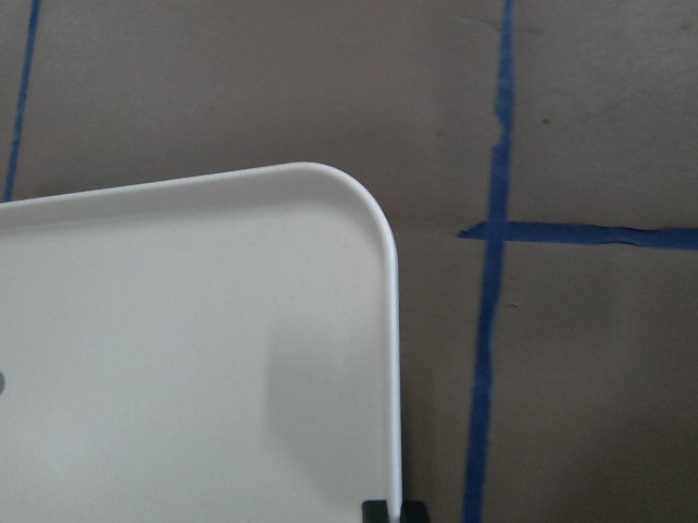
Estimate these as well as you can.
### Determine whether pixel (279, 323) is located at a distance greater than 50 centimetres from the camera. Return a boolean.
False

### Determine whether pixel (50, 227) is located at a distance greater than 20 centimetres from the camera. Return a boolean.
True

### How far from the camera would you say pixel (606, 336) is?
23.9 centimetres.

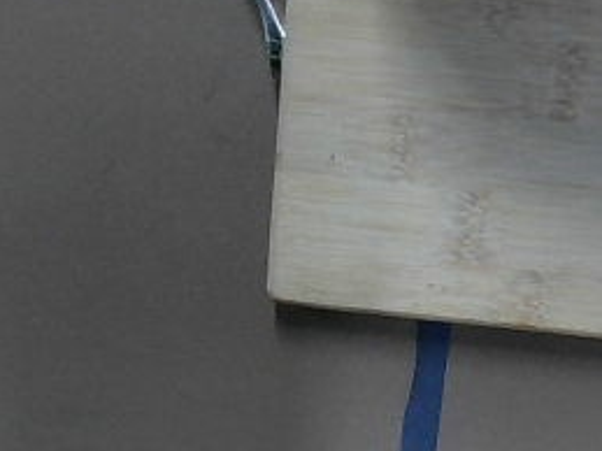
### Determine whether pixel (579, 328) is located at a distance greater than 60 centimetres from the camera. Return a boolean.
False

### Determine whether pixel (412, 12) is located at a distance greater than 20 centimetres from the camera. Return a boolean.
True

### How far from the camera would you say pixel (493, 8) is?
27.0 centimetres.

